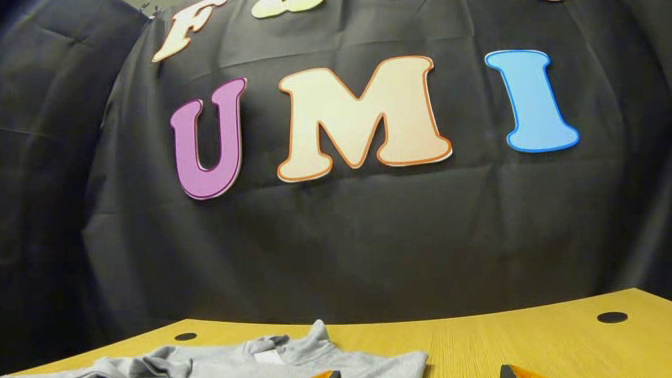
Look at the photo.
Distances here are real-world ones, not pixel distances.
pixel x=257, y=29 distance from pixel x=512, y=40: 70.9 centimetres
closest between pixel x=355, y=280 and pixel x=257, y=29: pixel x=355, y=280
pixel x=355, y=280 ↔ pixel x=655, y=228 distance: 71.4 centimetres
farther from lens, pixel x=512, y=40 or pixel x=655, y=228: pixel x=512, y=40
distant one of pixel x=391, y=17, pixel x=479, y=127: pixel x=391, y=17
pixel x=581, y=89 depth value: 55.1 centimetres
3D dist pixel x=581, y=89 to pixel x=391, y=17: 51.5 centimetres
